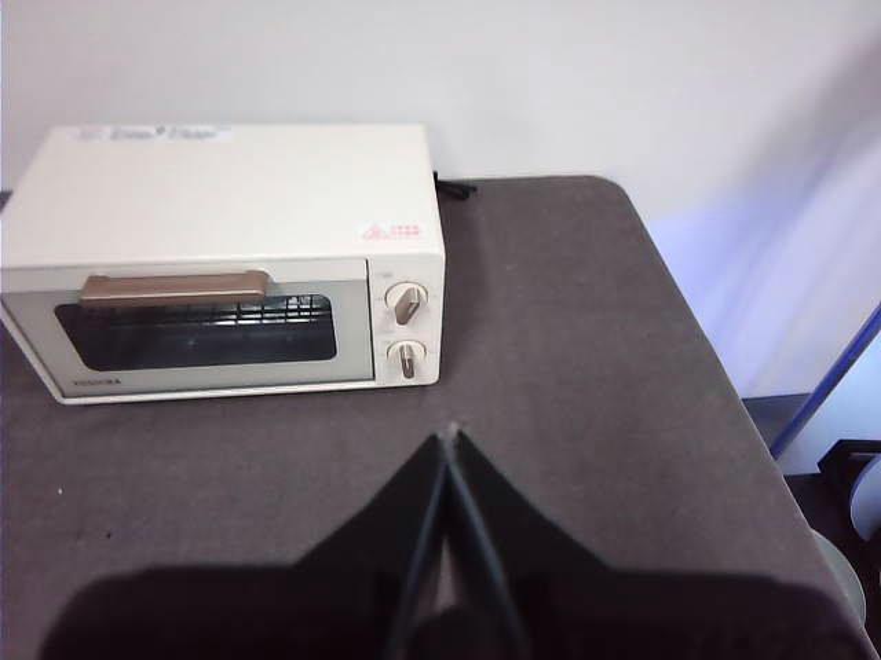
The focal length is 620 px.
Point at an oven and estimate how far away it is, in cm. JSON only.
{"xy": [227, 263], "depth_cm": 48.0}
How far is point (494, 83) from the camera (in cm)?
82.7
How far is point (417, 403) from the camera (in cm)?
64.4
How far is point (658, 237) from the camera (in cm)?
109.7
